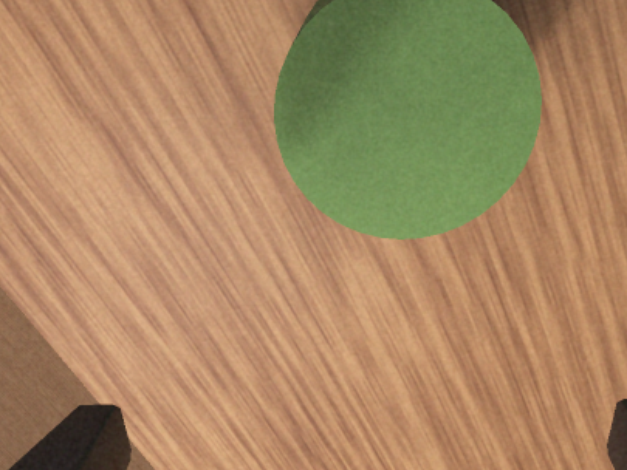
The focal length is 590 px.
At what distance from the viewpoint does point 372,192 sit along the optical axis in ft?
0.463

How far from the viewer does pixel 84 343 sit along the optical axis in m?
0.237

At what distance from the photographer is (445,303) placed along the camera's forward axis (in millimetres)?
220

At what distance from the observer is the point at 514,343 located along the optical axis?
22.7 centimetres

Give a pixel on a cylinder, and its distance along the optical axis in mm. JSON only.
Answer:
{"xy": [406, 104], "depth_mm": 131}

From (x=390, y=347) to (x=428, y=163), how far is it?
11.1 cm

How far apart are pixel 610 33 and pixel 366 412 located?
0.550 feet

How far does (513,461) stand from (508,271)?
9.8 centimetres

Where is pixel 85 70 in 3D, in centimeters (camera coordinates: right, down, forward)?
(-7.0, -5.1, 18.9)

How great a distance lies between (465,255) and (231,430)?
125 mm

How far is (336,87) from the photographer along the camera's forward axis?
5.14 inches

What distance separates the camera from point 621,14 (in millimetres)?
172

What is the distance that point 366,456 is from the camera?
25.7cm

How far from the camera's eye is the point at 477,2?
0.121 meters

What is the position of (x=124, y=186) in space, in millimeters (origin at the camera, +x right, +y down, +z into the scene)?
(-63, -16, 206)
